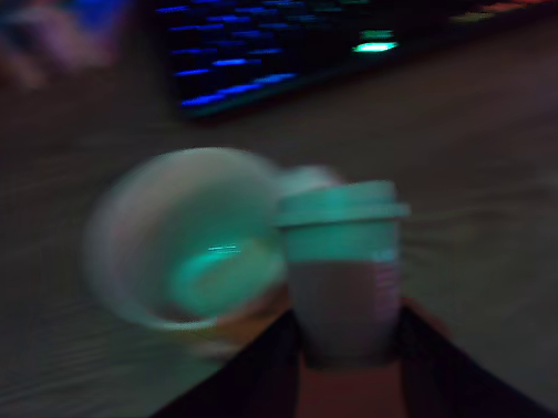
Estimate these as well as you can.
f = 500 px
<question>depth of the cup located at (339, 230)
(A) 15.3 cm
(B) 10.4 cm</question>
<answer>B</answer>
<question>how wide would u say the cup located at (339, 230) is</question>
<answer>2.6 cm.</answer>
